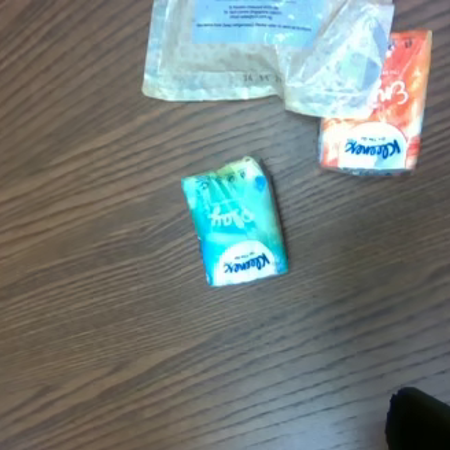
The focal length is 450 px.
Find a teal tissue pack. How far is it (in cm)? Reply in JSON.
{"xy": [231, 203], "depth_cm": 26.8}
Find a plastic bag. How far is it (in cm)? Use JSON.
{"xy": [233, 48], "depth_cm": 26.1}
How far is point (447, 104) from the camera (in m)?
0.256
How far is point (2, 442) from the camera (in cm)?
39.4
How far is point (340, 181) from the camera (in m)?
0.279
